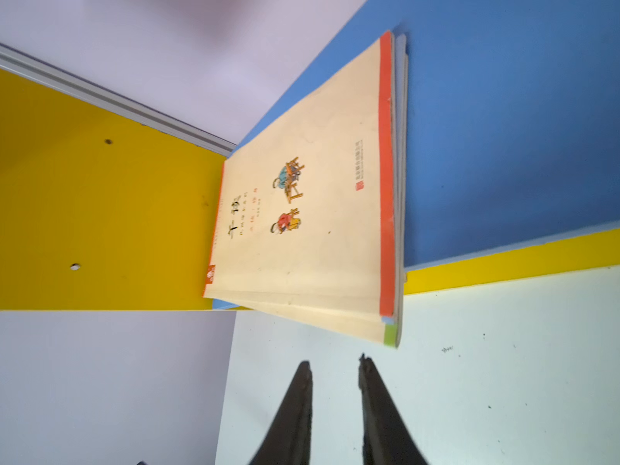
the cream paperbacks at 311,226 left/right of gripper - left
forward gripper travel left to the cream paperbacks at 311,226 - 9.8 cm
